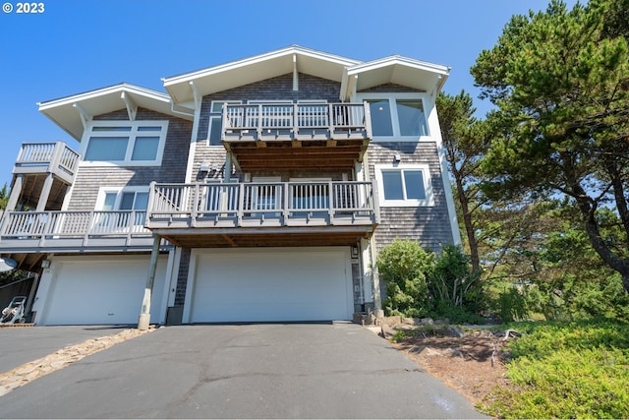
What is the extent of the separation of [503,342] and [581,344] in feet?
3.31

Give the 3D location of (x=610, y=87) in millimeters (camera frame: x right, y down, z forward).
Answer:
(5817, -2412, 5473)

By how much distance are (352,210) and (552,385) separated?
5263 millimetres

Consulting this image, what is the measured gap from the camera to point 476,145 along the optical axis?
12711 millimetres

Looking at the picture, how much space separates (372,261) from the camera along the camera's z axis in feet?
28.2

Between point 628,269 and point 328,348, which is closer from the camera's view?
point 328,348

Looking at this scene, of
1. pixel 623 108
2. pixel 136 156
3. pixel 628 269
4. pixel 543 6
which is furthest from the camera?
pixel 136 156

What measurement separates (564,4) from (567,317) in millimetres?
11371

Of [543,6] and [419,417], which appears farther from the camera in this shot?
[543,6]

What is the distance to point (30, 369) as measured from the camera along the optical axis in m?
4.11

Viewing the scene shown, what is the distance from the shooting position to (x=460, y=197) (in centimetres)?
1424

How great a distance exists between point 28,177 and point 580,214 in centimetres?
1933

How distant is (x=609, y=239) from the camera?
368 inches

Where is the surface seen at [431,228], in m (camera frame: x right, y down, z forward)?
(3.89, 0.62, 9.23)

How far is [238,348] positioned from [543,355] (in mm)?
4714

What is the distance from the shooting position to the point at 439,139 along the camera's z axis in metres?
10.4

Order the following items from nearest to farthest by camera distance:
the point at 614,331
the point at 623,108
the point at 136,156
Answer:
the point at 614,331, the point at 623,108, the point at 136,156

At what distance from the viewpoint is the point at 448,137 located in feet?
44.2

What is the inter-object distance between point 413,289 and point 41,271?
1309 cm

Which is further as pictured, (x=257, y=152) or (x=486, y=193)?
(x=257, y=152)

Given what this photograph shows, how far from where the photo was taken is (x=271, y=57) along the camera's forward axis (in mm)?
10945

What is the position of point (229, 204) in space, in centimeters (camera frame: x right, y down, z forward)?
(-247, -17, 809)

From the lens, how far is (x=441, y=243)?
29.5 ft
